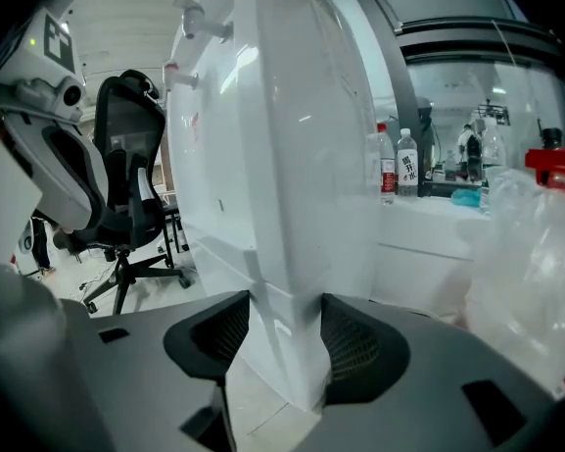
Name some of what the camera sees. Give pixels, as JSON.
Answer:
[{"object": "white water dispenser", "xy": [271, 155]}]

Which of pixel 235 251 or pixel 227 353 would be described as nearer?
pixel 227 353

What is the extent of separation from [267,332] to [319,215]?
104 mm

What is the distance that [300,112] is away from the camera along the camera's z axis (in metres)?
0.06

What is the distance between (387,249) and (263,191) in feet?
1.28

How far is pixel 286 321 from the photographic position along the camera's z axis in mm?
88

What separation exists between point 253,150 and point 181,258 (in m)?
1.33

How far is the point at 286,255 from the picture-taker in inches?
2.75

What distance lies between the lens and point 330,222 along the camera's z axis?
0.10 meters

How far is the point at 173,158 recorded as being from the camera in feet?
0.76

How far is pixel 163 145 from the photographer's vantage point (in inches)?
90.58

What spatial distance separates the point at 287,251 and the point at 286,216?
1.7 cm

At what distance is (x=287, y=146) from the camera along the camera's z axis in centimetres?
6.7

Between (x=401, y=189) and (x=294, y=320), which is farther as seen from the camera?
(x=401, y=189)

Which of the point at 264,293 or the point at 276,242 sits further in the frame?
the point at 264,293

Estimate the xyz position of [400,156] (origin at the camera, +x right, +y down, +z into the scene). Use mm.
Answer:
(361, -212, 353)

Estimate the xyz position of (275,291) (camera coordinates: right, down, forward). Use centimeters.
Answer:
(-0.4, 4.0, 8.6)

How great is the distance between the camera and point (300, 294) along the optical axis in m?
0.09
